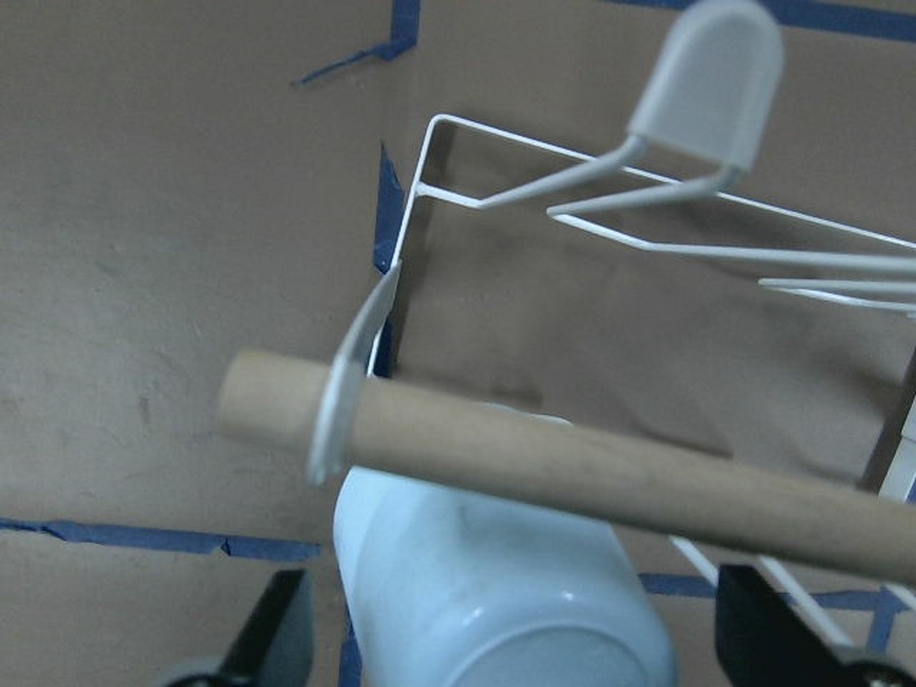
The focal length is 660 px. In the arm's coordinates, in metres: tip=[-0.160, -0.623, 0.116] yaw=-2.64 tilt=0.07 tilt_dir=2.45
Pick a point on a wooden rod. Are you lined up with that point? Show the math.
Wooden rod: at (415, 432)
Where the gripper would land: (482, 439)
Offset right in the image ≈ -0.019 m
Offset up in the image ≈ 0.057 m
Image right, in the arm's axes = (cos(yaw), sin(yaw)) = (cos(-2.64), sin(-2.64)) = (-0.877, -0.481)
Image up, in the arm's axes = (-sin(yaw), cos(yaw)) = (0.481, -0.877)
Move = offset right × image right + offset up × image up = -0.019 × (-0.877, -0.481) + 0.057 × (0.481, -0.877) = (0.044, -0.041) m
Goal = tip + move = (-0.160, -0.623) + (0.044, -0.041) = (-0.116, -0.664) m
Length of the move = √(0.044² + (-0.041)²) = 0.060 m
Lined up (within 0.02 m)? 0.060 ≥ 0.02, so no
